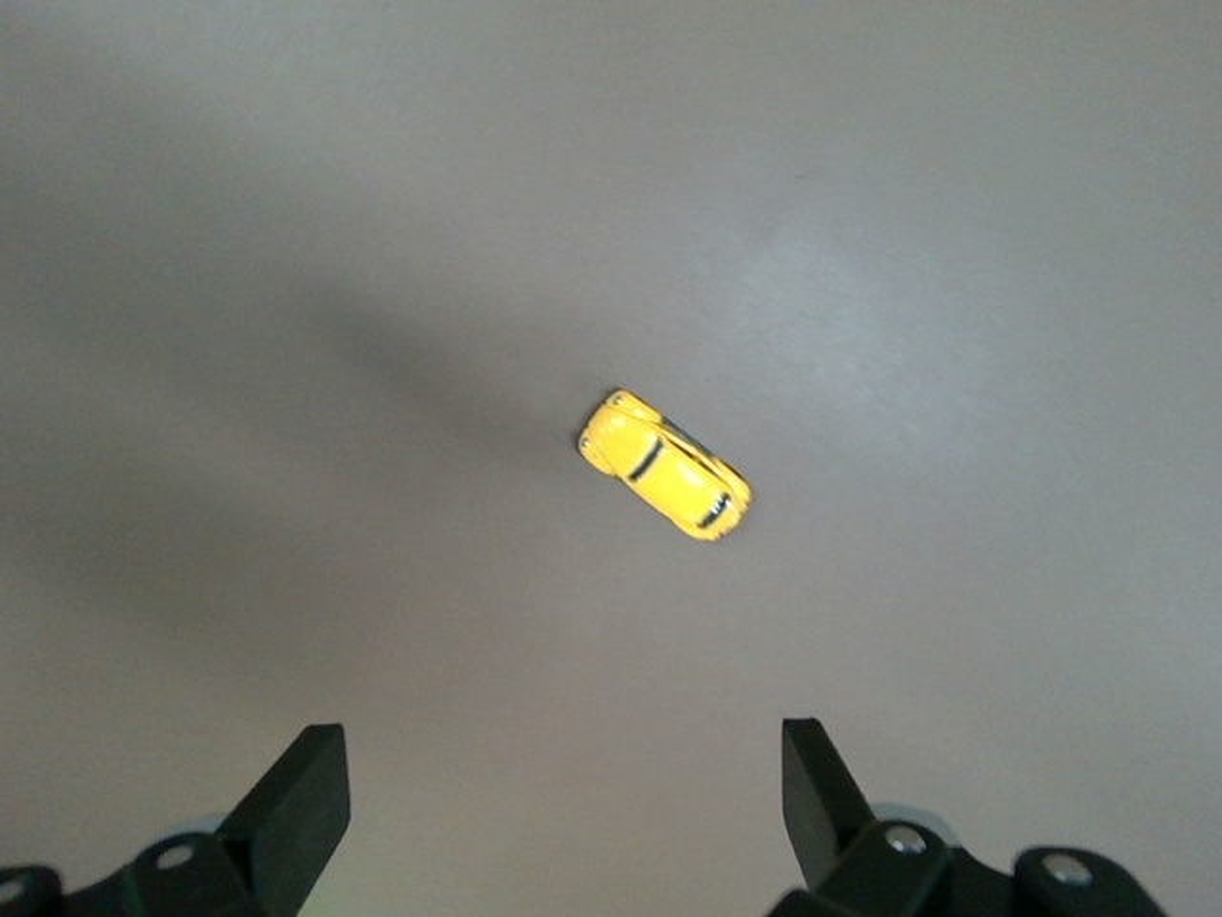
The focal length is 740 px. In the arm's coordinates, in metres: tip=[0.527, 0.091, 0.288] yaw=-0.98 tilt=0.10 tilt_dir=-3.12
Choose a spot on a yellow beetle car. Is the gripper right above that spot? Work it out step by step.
Yellow beetle car: pixel (625, 440)
Where the gripper would land: (616, 476)
Offset right in the image ~ 0.004 m
Offset up in the image ~ 0.021 m
Image right, in the arm's axes = (cos(yaw), sin(yaw)) = (cos(-0.98), sin(-0.98)) = (0.557, -0.830)
Image up, in the arm's axes = (-sin(yaw), cos(yaw)) = (0.830, 0.557)
Move = offset right * image right + offset up * image up = 0.004 * (0.557, -0.830) + 0.021 * (0.830, 0.557) = (0.020, 0.008) m
Target = tip + move = (0.527, 0.091) + (0.020, 0.008) = (0.547, 0.099) m
Length of the move = sqrt(0.020**2 + 0.008**2) = 0.022 m
Lined up (within 0.02 m)? 0.022 >= 0.02, so no
